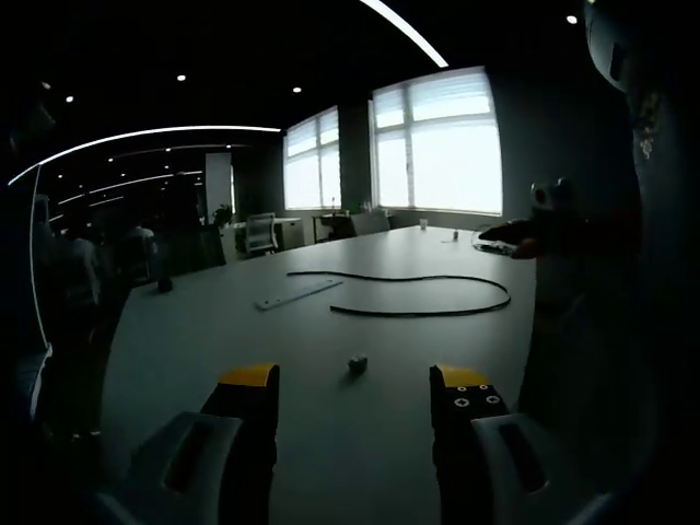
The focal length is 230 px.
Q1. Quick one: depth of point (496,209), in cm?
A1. Maybe 211.2 centimeters.

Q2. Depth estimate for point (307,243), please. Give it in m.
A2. The camera is 4.659 meters from point (307,243).

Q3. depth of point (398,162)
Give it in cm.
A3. 291.2 centimeters.

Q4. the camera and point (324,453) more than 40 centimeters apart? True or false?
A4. false

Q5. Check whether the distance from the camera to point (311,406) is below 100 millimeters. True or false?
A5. false

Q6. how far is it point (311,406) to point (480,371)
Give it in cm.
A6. They're about 26.7 centimeters apart.

